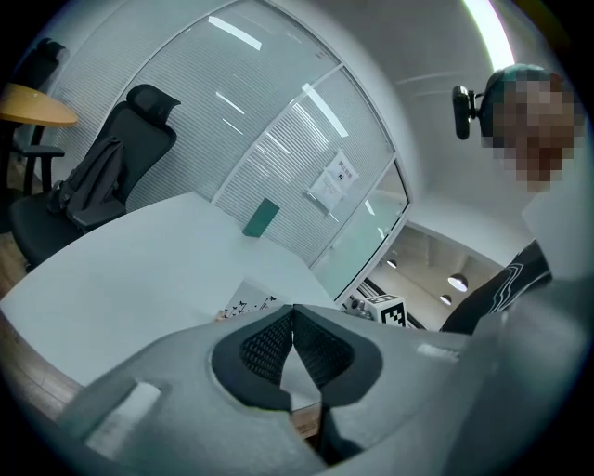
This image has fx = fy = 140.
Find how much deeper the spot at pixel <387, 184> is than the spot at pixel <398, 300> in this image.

With the spot at pixel <398, 300> set to zero depth, the spot at pixel <387, 184> sits at 134.4 cm.

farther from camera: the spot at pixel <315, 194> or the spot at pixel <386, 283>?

Given the spot at pixel <315, 194> and the spot at pixel <386, 283>, the farther one from the lens is the spot at pixel <386, 283>.

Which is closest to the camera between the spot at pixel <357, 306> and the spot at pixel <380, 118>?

Of the spot at pixel <357, 306> and the spot at pixel <380, 118>, the shallower in depth is the spot at pixel <357, 306>.

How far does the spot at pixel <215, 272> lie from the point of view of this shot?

Relative to the camera, the spot at pixel <215, 272> sits at a depth of 37.5 cm.

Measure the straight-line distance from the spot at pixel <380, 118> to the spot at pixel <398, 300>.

The spot at pixel <380, 118> and the spot at pixel <398, 300> sit about 171.6 cm from each other.

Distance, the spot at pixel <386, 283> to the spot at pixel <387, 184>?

The direct distance between the spot at pixel <386, 283> and the spot at pixel <387, 184> works out to 491.4 cm.

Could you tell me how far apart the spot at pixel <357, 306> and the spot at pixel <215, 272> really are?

The estimated distance from the spot at pixel <215, 272> to the spot at pixel <357, 306> is 38.2 cm.

